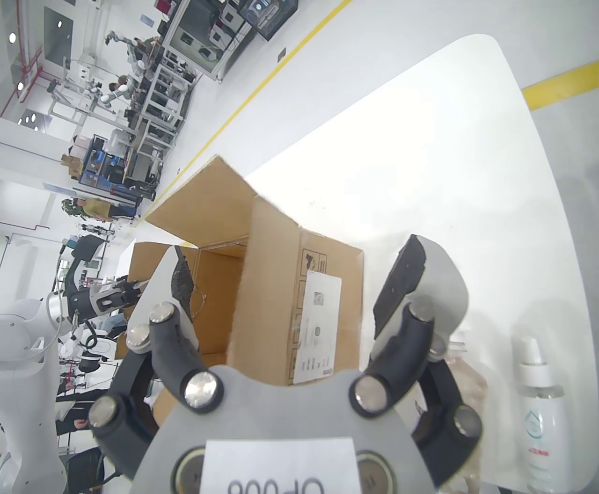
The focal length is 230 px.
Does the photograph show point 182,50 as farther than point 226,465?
Yes

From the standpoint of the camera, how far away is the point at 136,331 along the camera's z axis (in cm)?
7.9

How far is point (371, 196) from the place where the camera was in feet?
1.331

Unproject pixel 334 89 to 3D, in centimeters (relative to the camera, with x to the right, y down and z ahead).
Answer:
(30.5, -105.6, 154.3)

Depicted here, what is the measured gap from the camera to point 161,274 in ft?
0.326

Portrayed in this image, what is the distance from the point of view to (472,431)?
0.057 meters

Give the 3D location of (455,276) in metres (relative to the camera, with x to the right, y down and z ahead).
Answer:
(0.060, 0.014, 0.078)

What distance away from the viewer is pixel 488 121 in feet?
0.934

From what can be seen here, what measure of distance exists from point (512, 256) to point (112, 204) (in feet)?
20.748

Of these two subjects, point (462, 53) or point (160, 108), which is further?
point (160, 108)

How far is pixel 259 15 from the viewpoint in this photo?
214.3cm

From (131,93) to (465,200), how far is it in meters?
5.821

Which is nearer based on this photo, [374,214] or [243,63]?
[374,214]

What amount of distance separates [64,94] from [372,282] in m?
7.406

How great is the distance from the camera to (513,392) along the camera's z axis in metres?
0.206

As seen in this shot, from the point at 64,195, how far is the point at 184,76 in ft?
12.171

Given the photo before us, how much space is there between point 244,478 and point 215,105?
4222mm

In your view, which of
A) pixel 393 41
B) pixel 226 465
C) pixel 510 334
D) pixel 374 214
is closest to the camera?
pixel 226 465

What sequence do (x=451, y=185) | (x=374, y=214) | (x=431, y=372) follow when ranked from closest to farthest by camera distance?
(x=431, y=372), (x=451, y=185), (x=374, y=214)

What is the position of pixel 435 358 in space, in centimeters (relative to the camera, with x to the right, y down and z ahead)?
(5.1, 4.3, 7.6)

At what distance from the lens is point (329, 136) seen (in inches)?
21.03

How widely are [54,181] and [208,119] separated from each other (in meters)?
4.005

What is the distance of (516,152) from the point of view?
0.254 m
